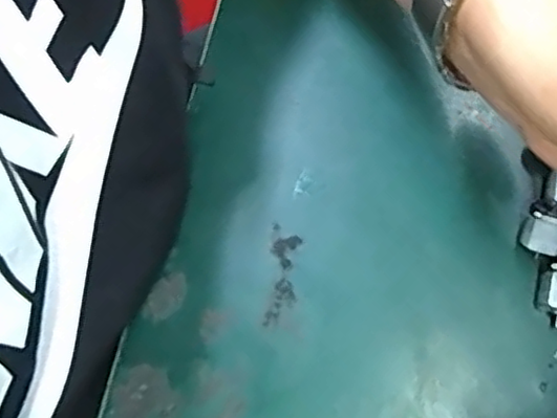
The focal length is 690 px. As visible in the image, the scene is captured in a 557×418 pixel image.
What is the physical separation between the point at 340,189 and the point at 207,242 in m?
0.069

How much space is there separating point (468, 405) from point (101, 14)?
22.3 centimetres

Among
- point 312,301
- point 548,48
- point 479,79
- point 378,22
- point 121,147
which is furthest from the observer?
point 378,22

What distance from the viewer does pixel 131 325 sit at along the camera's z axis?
0.330m

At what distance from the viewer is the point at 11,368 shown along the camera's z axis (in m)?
0.259

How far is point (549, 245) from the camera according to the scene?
0.308 meters

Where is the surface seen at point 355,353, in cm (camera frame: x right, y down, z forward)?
(3.5, 6.5, 31.7)

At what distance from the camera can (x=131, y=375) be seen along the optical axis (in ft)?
1.056

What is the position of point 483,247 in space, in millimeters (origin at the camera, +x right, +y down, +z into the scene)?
(98, 19, 326)

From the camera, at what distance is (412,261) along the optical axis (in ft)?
1.067

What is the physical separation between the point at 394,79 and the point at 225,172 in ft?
0.328

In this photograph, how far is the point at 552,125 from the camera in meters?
0.200

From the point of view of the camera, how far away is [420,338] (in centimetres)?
31.6

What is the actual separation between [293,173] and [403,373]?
0.108 m

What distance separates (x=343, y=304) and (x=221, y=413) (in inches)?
2.79

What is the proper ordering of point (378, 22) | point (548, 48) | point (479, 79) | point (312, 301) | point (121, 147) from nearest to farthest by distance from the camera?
point (548, 48), point (479, 79), point (121, 147), point (312, 301), point (378, 22)

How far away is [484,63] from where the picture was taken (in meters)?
0.222

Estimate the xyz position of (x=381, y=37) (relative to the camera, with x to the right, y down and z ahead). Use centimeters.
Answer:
(5.5, -9.2, 36.2)

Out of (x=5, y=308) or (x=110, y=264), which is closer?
(x=5, y=308)

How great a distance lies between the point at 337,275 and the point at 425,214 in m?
0.052

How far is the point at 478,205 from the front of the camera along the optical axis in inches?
13.04

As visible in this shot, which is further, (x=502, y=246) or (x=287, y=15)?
(x=287, y=15)

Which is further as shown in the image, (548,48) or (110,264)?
(110,264)
